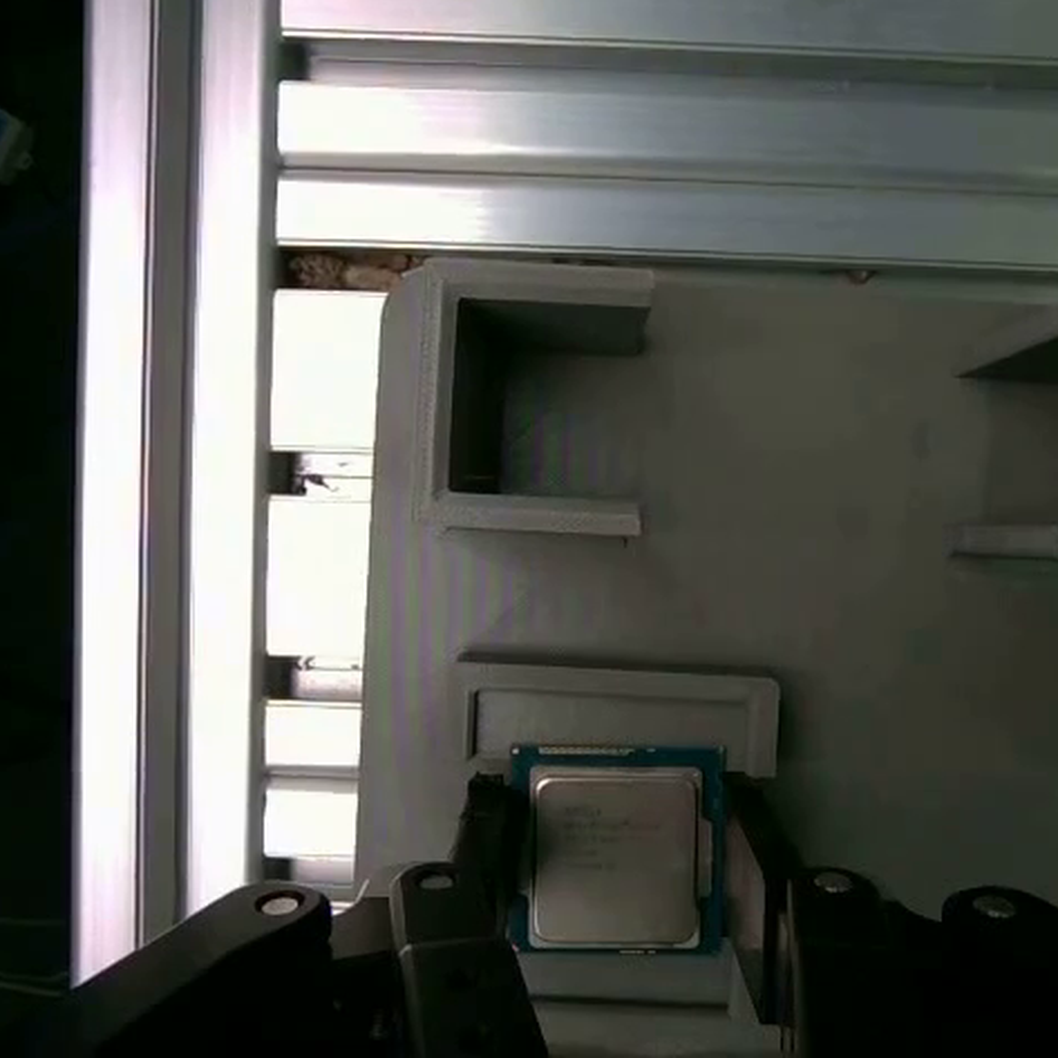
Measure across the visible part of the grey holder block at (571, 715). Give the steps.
Physical size ≈ 5.5 cm
Edge pixels: (461, 708), (776, 728)
Apparent size = √((776 − 461)² + (728 − 708)²) = 316 px
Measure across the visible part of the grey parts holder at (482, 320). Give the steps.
Physical size ≈ 3.9 cm
Edge pixels: (507, 529), (520, 265)
Apparent size = √((520 − 507)² + (529 − 265)²) = 264 px
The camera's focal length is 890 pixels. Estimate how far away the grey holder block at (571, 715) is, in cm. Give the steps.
Depth = focal length × physical size ÷ apparent size = 890 × 5.5 ÷ 316 = 15.5 cm
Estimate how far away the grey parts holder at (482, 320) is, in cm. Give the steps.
Depth = focal length × physical size ÷ apparent size = 890 × 3.9 ÷ 264 = 13.1 cm
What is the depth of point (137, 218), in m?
0.17
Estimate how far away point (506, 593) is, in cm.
16.6
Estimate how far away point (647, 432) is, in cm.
16.5
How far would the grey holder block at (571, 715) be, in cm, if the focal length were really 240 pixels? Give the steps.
Depth = focal length × physical size ÷ apparent size = 240 × 5.5 ÷ 316 = 4.2 cm
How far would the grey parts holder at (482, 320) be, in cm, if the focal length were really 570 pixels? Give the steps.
Depth = focal length × physical size ÷ apparent size = 570 × 3.9 ÷ 264 = 8.4 cm
